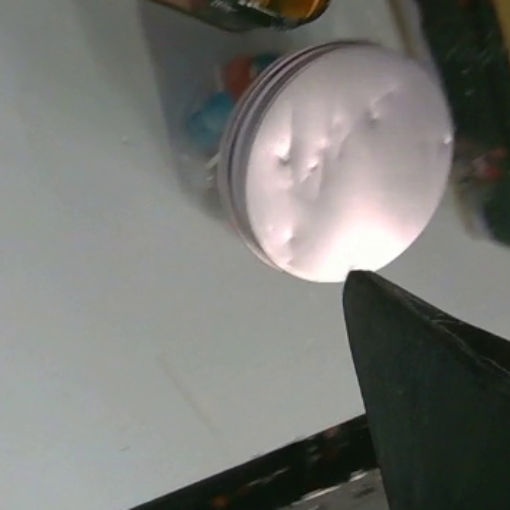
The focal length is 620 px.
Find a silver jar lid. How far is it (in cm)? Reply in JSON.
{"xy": [337, 143], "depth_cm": 20.3}
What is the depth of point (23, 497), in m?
0.276
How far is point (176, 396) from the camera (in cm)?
28.7
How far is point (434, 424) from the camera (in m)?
0.097
